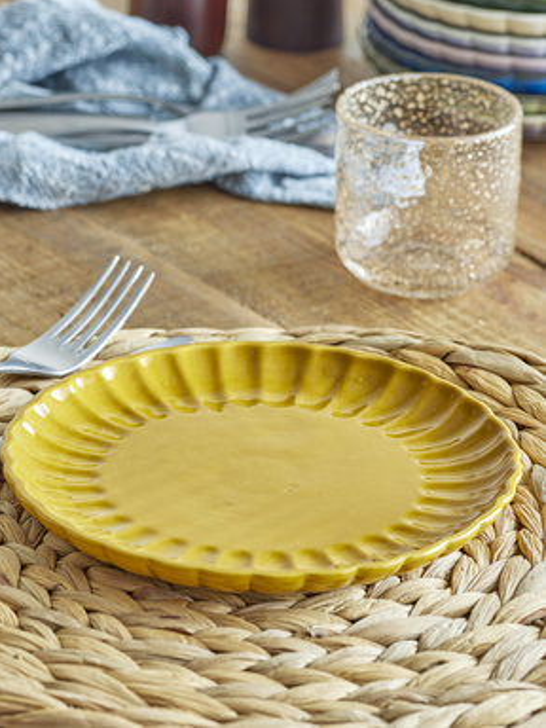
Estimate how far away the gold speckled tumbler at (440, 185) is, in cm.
101.2
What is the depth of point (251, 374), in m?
0.809
